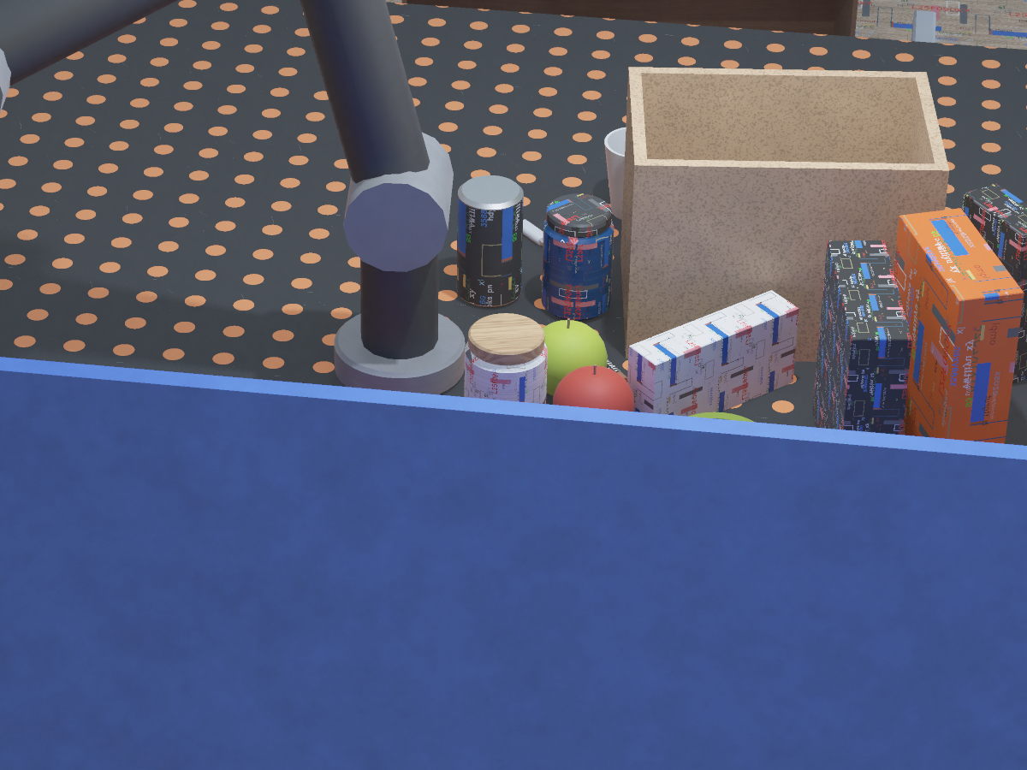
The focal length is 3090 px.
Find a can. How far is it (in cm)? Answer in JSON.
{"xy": [489, 241], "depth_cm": 309.2}
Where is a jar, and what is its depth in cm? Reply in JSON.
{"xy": [577, 257], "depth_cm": 307.3}
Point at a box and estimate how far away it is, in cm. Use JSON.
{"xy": [956, 328], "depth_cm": 279.1}
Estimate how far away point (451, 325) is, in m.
3.047
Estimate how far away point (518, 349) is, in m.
2.880
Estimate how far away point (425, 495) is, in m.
2.591
